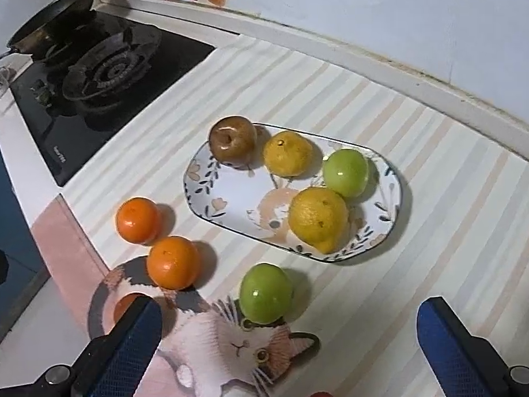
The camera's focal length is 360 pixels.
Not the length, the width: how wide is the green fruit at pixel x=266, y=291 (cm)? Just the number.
5.3
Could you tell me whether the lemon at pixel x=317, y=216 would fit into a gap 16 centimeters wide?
yep
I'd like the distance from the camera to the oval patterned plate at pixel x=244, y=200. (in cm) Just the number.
45.4
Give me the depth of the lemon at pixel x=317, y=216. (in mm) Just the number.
358
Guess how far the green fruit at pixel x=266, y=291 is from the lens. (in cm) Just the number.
34.2
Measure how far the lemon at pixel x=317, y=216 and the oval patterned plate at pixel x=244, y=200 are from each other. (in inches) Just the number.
5.1
